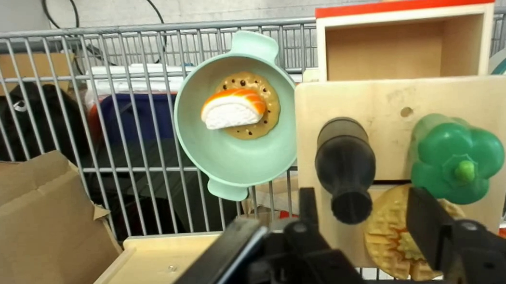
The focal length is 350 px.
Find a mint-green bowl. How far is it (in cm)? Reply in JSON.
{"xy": [242, 162], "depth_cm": 35.3}
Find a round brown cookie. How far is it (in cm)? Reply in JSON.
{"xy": [244, 80], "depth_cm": 33.2}
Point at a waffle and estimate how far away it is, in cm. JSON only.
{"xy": [394, 251], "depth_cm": 25.2}
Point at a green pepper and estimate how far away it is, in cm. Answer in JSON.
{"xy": [456, 152], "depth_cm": 18.8}
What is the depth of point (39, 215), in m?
0.350
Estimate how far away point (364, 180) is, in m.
0.172
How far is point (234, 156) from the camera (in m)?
0.355
